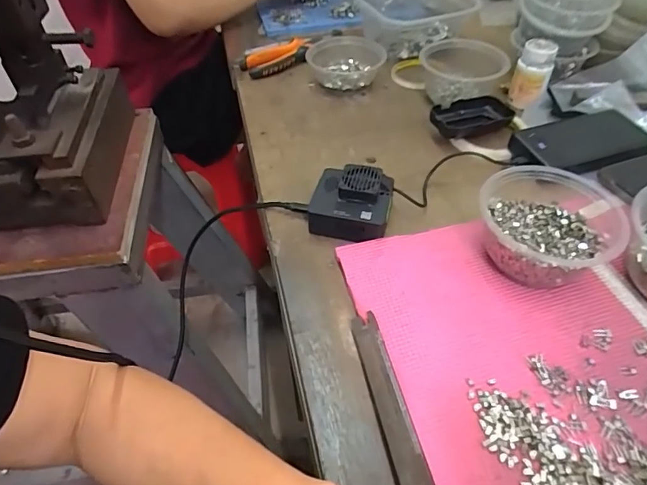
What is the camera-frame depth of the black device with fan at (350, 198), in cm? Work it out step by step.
Opposite edges: (308, 204), (391, 204)
Physical size across the line of sight ≈ 8.6 cm
Size in the image = 391 − 308 = 83 px
Focal length ≈ 450 px
Depth = focal length × physical size / size in the image = 450 × 8.6 / 83 = 46.6 cm
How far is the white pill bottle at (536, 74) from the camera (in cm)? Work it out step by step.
Opposite edges: (544, 38), (519, 110)
Physical size across the line of sight ≈ 10.3 cm
Size in the image = √((544 − 519)² + (110 − 38)²) = 76 px
Depth = focal length × physical size / size in the image = 450 × 10.3 / 76 = 61.0 cm
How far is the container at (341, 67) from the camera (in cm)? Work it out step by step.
Opposite edges: (305, 57), (386, 57)
Physical size across the line of sight ≈ 12.5 cm
Size in the image = 386 − 305 = 81 px
Depth = focal length × physical size / size in the image = 450 × 12.5 / 81 = 69.4 cm
